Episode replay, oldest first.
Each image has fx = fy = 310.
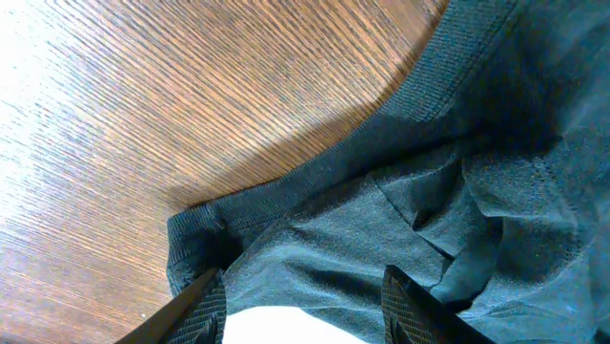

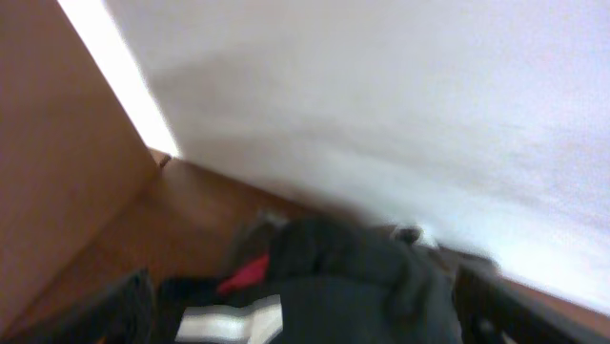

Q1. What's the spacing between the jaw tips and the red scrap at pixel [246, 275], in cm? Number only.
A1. 16.4

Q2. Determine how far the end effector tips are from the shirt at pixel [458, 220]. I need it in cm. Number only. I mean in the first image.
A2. 8.0

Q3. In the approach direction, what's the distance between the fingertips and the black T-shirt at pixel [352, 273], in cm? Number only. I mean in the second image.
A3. 10.3

